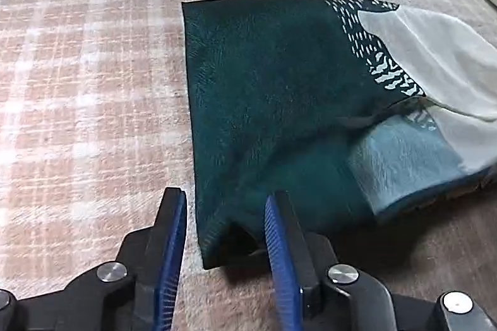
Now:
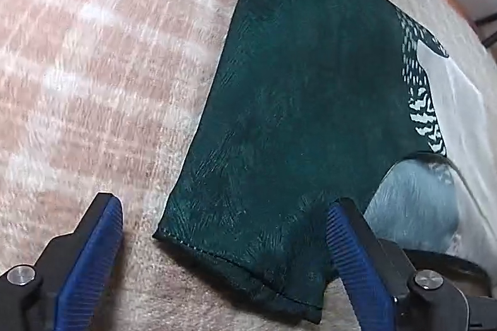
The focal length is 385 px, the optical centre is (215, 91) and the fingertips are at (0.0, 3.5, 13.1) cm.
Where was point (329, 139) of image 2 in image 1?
[299, 148]
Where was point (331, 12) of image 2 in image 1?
[265, 41]
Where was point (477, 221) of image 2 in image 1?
[490, 132]
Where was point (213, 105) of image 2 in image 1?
[200, 171]
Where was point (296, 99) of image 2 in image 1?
[262, 129]
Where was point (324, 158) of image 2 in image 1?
[301, 164]
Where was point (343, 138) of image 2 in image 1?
[314, 137]
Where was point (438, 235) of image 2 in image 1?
[443, 171]
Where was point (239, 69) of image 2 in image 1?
[208, 133]
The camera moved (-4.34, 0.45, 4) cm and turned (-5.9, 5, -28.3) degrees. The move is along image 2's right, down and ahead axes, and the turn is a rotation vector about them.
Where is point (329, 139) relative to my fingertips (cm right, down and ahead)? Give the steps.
Match in image 1: (299, 148)
Lens distortion: small
Without the rotation = (299, 148) rotated by (5.9, -5, 28.3) degrees = (238, 133)
Shift in x = 238 − 329 = -91 px
Pixels from centre = 238 − 215 = 23 px
Depth = (focal length × move right − pixels from centre × move ahead) ÷ shift = (385 × (-4.34) − 23 × 4) ÷ (-91) = (-1670.9 − 92) ÷ (-91) = -1762.9 ÷ (-91) = 19.4 cm
Right of the camera ≈ 5.9 cm
Down from the camera ≈ 2.5 cm
From the fingertips = (right, down, depth) − fingertips = (5.9, 2.5, 19.4) − (0.0, 3.5, 13.1) = (5.9, -1.0, 6.3) cm
If I closed now, would that point be between the fingertips? no
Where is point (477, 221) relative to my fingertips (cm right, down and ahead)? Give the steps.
Match in image 1: (490, 132)
Lens distortion: too large to triangulate
Depth ≈ 22.8 cm
Right of the camera ≈ 19.6 cm
Down from the camera ≈ 9.8 cm
From the fingertips = (right, down, depth) − fingertips = (19.6, 9.8, 22.8) − (0.0, 3.5, 13.1) = (19.6, 6.3, 9.7) cm
If I closed now, would that point be between the fingertips? no
